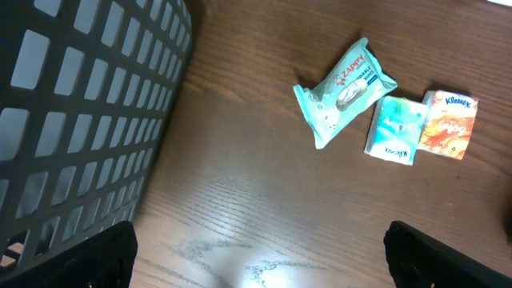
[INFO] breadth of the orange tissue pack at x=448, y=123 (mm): 52
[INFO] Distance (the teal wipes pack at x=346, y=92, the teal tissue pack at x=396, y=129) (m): 0.07
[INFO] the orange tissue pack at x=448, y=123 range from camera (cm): 30
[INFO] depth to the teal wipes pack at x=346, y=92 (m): 0.30
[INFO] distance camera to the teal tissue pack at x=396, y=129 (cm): 30
